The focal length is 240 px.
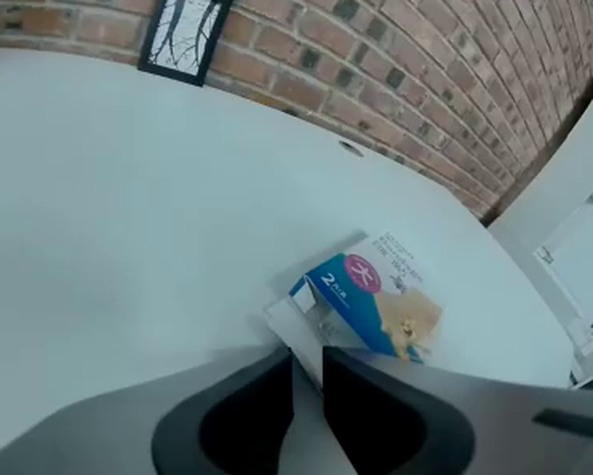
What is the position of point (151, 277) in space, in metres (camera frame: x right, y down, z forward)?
(-0.078, 0.022, 0.118)

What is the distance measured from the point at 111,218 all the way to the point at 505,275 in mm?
645

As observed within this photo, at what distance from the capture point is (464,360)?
17.8 centimetres

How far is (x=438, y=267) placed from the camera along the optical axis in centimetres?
28.4

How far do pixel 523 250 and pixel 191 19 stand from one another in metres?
1.421

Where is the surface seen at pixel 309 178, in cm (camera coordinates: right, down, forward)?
(1.5, -7.2, 28.8)

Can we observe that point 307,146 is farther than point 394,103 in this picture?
No

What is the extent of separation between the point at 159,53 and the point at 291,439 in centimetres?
49.5

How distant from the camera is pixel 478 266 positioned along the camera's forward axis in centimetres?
37.1

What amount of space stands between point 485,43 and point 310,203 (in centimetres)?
68.4

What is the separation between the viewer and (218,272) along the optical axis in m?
0.140

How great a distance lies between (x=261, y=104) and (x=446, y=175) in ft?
2.249

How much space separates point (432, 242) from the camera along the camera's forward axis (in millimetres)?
332

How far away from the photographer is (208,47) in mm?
324

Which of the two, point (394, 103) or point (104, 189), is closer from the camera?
point (104, 189)

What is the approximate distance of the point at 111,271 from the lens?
0.356 feet

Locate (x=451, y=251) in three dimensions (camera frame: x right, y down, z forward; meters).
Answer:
(0.249, 0.024, 0.348)

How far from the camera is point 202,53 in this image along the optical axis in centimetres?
32.7

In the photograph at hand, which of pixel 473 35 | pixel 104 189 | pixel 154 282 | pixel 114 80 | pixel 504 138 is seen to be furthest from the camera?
pixel 504 138

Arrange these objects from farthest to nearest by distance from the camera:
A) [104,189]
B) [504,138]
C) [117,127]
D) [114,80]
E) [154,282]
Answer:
[504,138] → [114,80] → [117,127] → [104,189] → [154,282]

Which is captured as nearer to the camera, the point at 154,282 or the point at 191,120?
the point at 154,282

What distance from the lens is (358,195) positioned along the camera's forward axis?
0.320m

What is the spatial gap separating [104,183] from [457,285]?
383 mm
